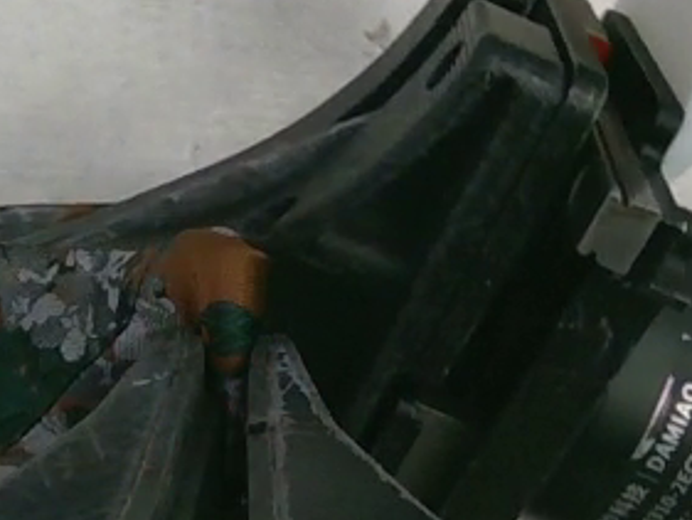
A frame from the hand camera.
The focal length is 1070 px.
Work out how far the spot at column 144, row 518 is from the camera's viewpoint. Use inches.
Roughly 3.2in.
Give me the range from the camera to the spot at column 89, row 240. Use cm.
It's about 17.3cm away.
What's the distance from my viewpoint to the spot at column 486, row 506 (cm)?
About 15.1cm from the camera.
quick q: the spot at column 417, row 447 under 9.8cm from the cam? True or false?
False.
